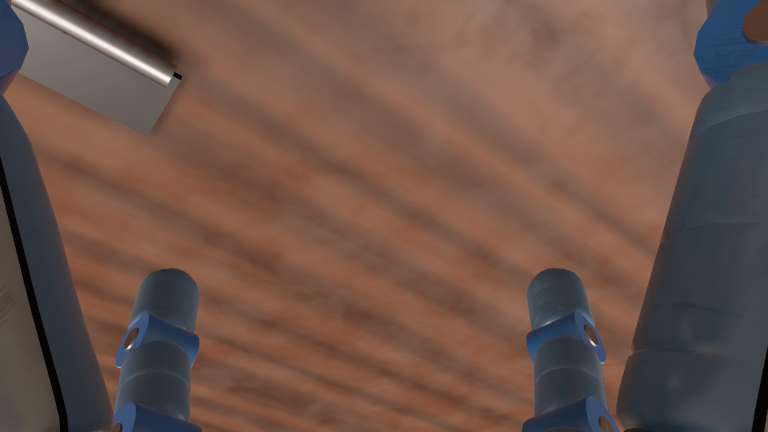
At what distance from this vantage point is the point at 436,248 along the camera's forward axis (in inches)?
15.19

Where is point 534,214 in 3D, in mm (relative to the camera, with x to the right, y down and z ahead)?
(98, -1, 365)

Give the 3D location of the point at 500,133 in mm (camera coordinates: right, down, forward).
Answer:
(66, -47, 319)

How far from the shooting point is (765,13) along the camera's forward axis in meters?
0.060

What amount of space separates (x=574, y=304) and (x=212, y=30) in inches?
8.25

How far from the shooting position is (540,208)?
1.185 feet

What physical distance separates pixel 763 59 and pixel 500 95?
0.249 meters

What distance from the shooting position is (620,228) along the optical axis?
376mm

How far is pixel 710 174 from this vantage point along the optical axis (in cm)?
5.5

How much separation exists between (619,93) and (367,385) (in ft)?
1.113

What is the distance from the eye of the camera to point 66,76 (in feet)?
0.926

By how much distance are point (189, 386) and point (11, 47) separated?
0.107 meters

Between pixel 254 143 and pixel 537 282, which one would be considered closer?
pixel 537 282

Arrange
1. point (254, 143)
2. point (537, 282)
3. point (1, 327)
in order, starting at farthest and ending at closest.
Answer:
point (254, 143) → point (537, 282) → point (1, 327)

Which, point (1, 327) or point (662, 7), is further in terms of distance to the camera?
point (662, 7)

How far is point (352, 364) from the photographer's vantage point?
1.606 feet

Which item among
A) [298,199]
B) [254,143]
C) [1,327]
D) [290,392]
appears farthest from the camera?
[290,392]

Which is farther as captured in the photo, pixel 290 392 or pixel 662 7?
pixel 290 392

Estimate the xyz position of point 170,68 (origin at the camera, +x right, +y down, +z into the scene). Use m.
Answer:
(-0.102, -0.070, 0.267)

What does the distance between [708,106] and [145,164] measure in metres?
0.320

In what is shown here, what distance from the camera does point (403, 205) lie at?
35.6 centimetres

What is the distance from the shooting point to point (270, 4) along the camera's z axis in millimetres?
263

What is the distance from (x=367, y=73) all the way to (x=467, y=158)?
3.20 inches
